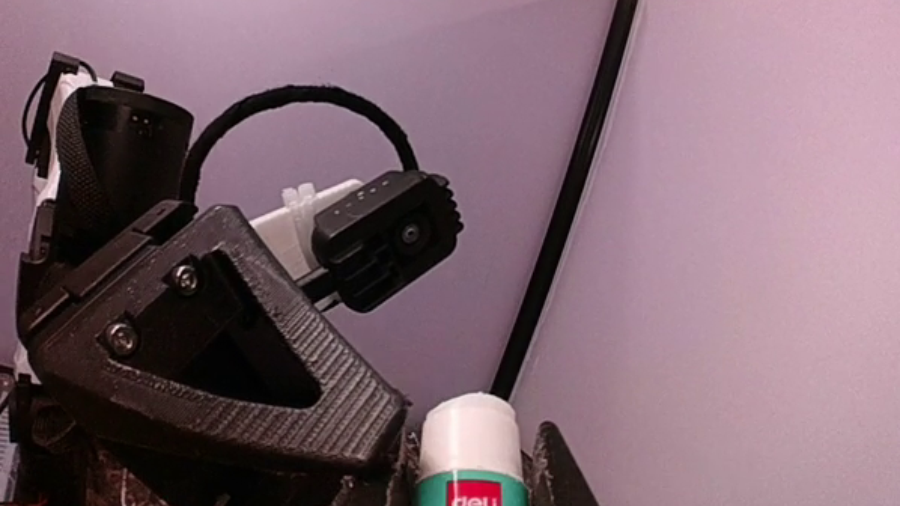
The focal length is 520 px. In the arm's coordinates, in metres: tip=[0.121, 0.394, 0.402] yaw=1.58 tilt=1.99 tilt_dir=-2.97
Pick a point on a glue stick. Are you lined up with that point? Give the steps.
Glue stick: at (470, 494)
Spot straight below the gripper: (469, 445)
Error right in the image ≈ 0.000 m
Error up in the image ≈ -0.021 m
Image right, in the arm's axes = (cos(yaw), sin(yaw)) = (cos(1.58), sin(1.58)) = (-0.009, 1.000)
Image up, in the arm's axes = (-sin(yaw), cos(yaw)) = (-1.000, -0.009)
Move = error right * image right + error up * image up = 0.000 * (-0.009, 1.000) + (-0.021) * (-1.000, -0.009) = (0.021, 0.000) m
New position = tip + move = (0.121, 0.394) + (0.021, 0.000) = (0.142, 0.394) m
Length of the move = sqrt(0.021^2 + 0.000^2) = 0.021 m
Lined up (within 0.02 m)? 0.021 >= 0.02, so no
